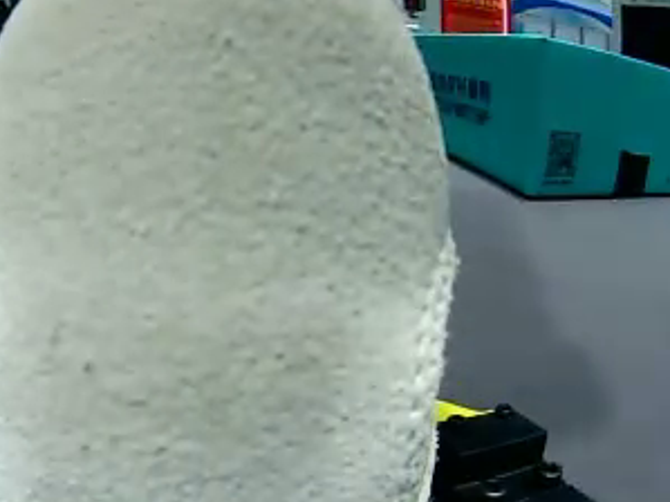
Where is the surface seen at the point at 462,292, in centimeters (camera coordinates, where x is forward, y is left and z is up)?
(24.6, -6.8, -2.2)

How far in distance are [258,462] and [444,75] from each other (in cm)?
54.3

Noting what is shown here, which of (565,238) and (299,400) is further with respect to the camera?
(565,238)

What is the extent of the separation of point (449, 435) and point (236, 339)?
5.8cm

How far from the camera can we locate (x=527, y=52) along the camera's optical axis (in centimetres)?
37.4

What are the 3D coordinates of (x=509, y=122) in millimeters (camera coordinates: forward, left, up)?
(419, -171, 115)

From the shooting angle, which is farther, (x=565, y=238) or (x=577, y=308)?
(x=565, y=238)

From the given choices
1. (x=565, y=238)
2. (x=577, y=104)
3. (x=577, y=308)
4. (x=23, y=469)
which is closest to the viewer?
(x=23, y=469)

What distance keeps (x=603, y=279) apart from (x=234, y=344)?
0.286 meters

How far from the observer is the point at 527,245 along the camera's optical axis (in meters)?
0.310

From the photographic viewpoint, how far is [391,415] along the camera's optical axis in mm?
56

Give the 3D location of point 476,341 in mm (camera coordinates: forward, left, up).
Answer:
(203, -64, -40)

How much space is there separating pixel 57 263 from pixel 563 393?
0.608 feet

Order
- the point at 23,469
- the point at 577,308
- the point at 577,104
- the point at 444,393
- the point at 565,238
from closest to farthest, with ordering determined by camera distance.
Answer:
the point at 23,469 < the point at 444,393 < the point at 577,308 < the point at 565,238 < the point at 577,104

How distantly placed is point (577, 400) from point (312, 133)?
6.69 inches

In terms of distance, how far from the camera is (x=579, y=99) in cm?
37.8

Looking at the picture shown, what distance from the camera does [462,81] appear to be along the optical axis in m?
0.489

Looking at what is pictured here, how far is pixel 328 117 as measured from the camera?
5.3 cm

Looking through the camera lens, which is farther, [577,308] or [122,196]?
[577,308]

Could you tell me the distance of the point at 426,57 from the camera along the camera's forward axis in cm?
55.9

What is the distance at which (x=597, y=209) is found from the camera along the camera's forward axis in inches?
15.65

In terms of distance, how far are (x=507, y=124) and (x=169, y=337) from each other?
43.7 cm

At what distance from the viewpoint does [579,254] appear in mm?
301
